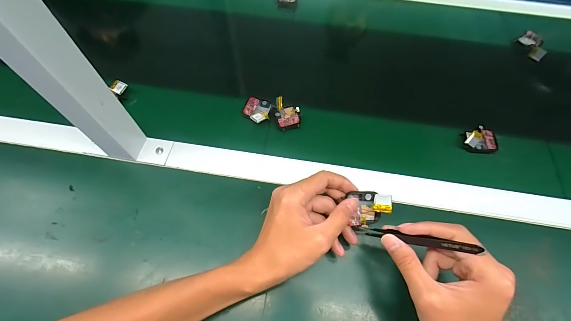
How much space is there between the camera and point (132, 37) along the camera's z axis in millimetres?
1384

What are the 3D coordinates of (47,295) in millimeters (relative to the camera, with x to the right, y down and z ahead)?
(-263, 149, 310)

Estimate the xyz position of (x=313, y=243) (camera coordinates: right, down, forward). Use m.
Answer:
(0.027, 0.081, 0.274)

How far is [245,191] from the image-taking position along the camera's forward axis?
1.210 ft

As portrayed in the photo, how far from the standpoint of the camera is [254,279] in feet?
0.890

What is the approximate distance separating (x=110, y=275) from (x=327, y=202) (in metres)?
0.263

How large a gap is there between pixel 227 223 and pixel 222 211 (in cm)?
1.7

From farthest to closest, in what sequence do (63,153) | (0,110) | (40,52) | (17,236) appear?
(0,110) > (63,153) > (17,236) > (40,52)

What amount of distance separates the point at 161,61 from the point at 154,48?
61 mm

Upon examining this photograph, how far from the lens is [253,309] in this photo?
30.7cm

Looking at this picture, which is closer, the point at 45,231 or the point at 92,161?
the point at 45,231

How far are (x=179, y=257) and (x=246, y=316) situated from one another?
0.104 meters

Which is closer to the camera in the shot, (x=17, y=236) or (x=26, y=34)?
(x=26, y=34)

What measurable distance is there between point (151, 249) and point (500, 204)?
48.4 cm

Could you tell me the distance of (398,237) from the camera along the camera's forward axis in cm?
27.8

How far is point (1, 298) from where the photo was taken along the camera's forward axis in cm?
30.7

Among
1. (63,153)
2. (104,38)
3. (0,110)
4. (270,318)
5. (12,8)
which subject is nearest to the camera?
(12,8)

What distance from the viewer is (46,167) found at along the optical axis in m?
0.380

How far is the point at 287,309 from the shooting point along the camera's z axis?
308 mm

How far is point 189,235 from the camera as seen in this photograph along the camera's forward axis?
1.133ft

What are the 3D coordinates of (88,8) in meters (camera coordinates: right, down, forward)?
(-0.821, -0.634, 1.168)

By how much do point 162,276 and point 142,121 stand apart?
0.269 m

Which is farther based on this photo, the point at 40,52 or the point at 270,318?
the point at 270,318
